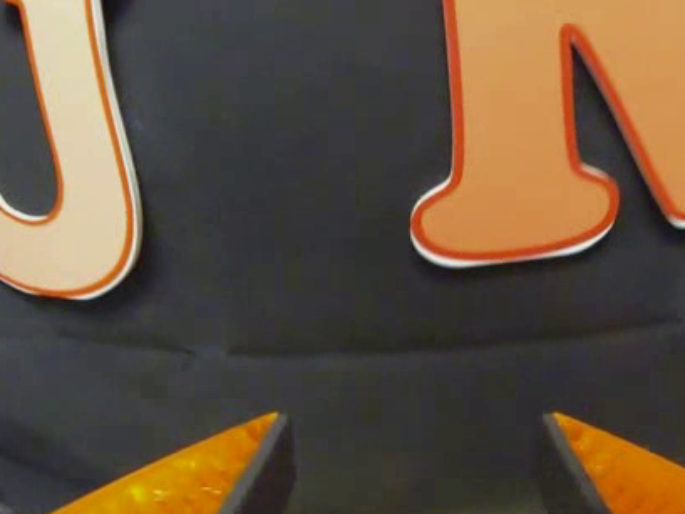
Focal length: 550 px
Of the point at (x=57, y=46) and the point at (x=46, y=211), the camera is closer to the point at (x=57, y=46).
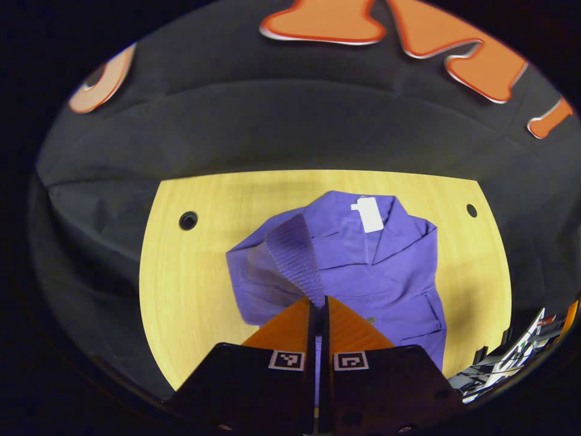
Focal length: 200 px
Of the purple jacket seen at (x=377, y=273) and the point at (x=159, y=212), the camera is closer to the purple jacket seen at (x=377, y=273).
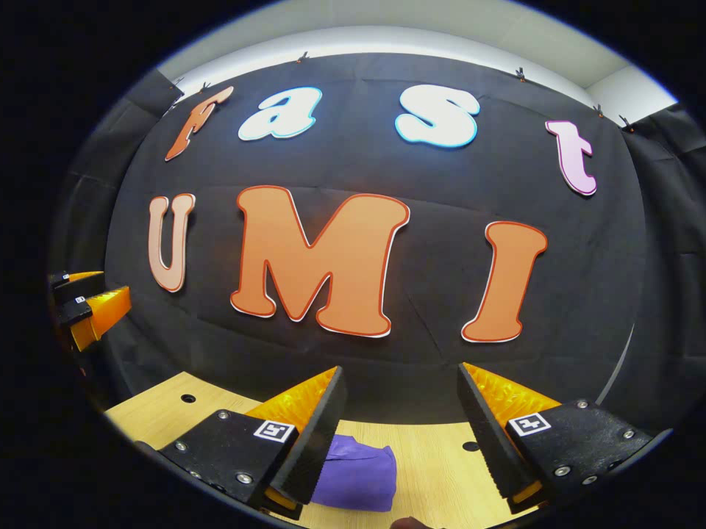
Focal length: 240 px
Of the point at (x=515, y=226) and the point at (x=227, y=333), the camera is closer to the point at (x=515, y=226).
